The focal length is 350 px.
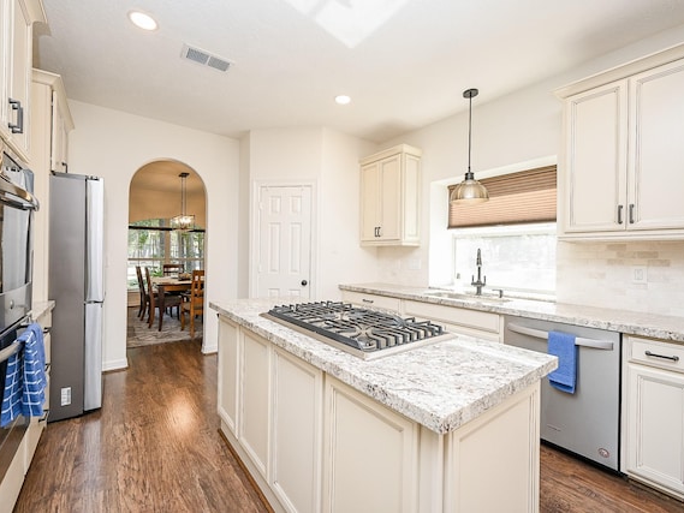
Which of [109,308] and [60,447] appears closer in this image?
[60,447]

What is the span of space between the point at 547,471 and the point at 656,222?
158 centimetres

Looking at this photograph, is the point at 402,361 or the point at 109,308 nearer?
the point at 402,361

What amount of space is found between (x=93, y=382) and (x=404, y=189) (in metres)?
3.30

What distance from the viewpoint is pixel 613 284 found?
8.16 feet

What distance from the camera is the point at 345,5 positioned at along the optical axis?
2068 millimetres

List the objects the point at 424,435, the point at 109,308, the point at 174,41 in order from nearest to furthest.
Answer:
the point at 424,435 → the point at 174,41 → the point at 109,308

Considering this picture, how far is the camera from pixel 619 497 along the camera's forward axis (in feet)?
6.00

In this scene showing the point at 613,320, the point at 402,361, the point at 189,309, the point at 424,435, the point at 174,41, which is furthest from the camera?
the point at 189,309

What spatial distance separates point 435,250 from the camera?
3854mm

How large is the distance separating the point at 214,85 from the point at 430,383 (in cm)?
310

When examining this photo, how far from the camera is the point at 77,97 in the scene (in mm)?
3279

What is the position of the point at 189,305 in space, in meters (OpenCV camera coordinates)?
(-2.43, 0.79, 5.46)

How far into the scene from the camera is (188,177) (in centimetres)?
678

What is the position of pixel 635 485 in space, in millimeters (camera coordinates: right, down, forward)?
(1592, 1249, 1912)

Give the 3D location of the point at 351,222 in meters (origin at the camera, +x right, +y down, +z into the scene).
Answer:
(0.11, -0.41, 4.27)

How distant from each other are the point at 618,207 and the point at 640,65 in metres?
0.83

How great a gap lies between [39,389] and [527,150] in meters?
3.57

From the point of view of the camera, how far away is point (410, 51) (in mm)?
2493

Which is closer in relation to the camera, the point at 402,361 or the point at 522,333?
the point at 402,361

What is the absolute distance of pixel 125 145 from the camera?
3635 millimetres

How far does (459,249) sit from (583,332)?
194 cm

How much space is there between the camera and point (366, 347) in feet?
4.07
